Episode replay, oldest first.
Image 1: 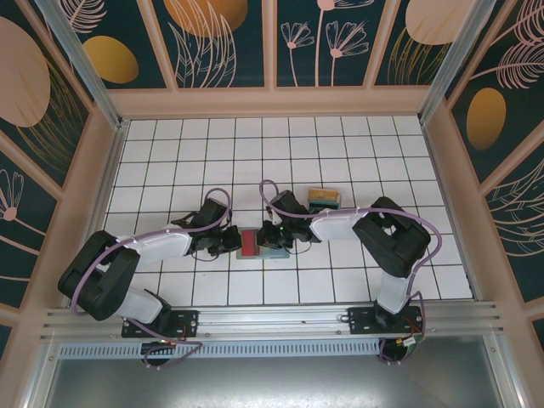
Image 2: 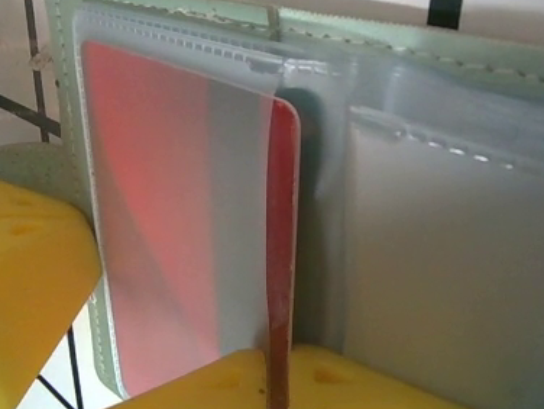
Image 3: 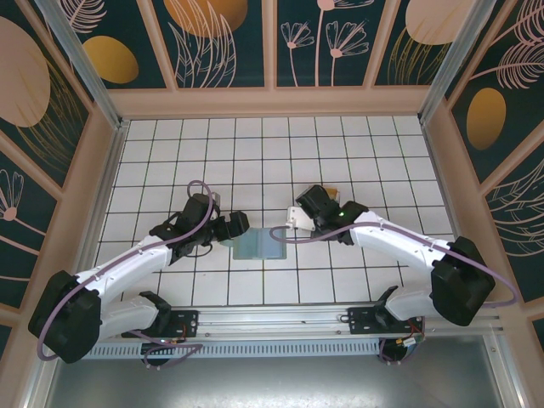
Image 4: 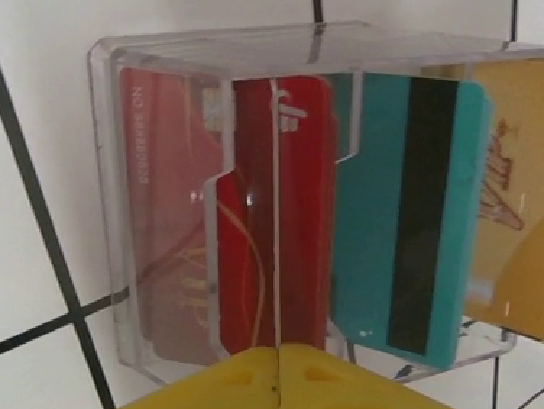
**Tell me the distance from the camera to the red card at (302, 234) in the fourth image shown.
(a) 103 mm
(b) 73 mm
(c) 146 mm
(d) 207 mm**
c

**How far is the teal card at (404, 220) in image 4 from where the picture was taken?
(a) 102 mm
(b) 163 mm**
b

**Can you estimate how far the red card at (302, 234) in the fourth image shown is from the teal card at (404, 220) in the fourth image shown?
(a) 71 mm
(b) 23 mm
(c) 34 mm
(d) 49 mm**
c

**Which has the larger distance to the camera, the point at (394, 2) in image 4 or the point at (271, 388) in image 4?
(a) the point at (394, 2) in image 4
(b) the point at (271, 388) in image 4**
a

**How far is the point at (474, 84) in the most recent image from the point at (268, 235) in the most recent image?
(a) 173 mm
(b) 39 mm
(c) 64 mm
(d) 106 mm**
c

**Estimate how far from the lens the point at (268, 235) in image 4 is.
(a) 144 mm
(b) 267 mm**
a

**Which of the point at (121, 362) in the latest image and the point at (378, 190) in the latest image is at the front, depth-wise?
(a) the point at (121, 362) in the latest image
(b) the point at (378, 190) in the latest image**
b

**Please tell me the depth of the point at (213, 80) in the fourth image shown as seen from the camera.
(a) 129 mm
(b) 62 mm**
a

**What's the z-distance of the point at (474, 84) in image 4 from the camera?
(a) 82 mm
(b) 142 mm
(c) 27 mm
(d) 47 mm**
b

